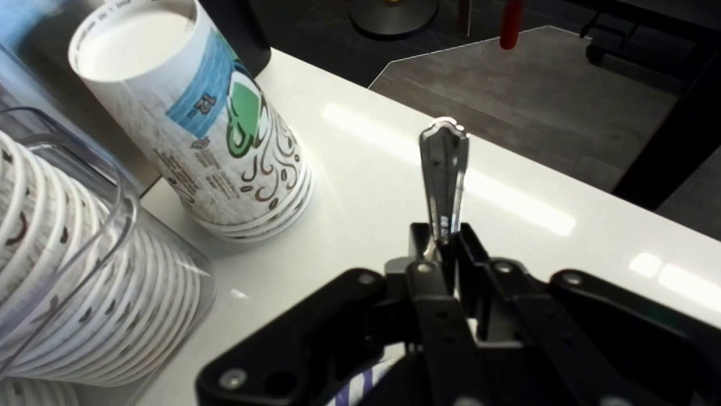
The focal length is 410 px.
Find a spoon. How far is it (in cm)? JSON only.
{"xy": [445, 175], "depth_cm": 16.3}
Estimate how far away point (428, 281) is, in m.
0.12
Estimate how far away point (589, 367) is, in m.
0.08
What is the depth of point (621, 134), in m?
1.27
